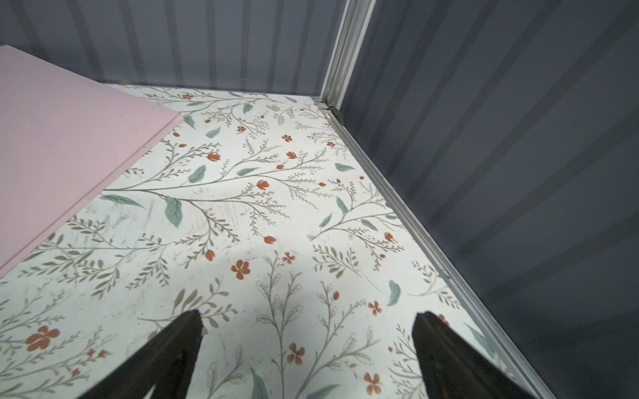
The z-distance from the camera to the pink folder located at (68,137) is 24.2 cm.
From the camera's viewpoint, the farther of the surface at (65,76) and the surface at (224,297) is the surface at (65,76).
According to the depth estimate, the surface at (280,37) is 40.1 cm from the camera.
